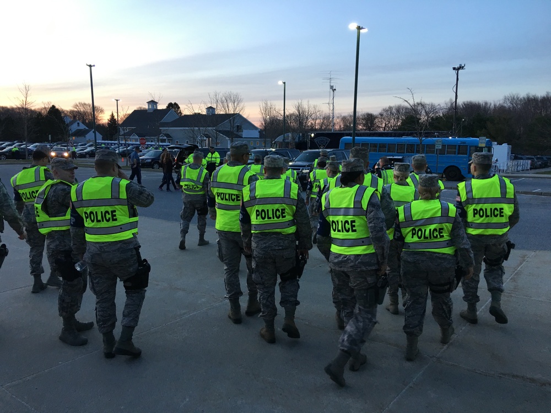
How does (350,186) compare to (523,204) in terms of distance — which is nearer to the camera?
(350,186)

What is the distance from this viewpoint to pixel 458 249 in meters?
4.05

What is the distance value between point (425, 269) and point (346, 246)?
872 millimetres

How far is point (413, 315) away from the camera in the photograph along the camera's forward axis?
4.07m

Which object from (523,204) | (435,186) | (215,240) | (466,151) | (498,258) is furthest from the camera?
(466,151)

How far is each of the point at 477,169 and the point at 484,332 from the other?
1.85 metres

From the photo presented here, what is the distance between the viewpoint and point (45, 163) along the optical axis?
593 cm

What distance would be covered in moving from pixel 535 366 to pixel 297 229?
2.62m

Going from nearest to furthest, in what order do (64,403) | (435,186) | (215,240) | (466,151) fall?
(64,403), (435,186), (215,240), (466,151)

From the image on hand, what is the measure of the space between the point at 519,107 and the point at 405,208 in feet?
293

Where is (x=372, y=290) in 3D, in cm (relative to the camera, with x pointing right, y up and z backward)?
(87, -76, -376)

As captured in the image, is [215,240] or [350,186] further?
[215,240]

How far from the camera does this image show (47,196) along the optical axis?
184 inches

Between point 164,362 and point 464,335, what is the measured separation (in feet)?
10.5

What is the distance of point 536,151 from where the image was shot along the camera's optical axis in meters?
54.3

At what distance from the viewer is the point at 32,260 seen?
5.96m

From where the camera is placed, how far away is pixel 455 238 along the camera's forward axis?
402 centimetres

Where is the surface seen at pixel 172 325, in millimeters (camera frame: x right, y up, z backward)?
(-1208, -1396, -4922)

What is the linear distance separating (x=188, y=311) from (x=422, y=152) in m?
23.6

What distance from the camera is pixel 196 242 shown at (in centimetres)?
897

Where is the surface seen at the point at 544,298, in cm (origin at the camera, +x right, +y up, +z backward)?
(363, -124, -564)

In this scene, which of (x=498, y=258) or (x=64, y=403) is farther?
(x=498, y=258)

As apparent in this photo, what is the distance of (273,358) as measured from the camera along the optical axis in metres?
4.14
